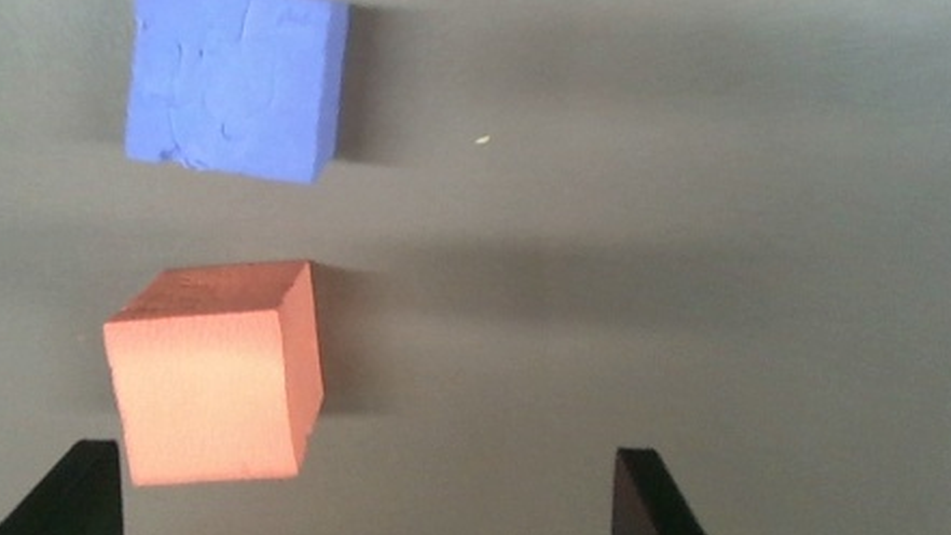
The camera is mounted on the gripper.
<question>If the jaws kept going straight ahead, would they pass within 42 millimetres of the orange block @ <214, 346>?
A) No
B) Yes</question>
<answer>A</answer>
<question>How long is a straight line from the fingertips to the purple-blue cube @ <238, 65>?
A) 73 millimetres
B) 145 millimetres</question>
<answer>B</answer>
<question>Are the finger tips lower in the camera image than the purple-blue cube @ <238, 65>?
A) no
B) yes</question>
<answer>B</answer>
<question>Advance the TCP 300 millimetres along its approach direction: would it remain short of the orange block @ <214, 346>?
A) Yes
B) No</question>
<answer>B</answer>
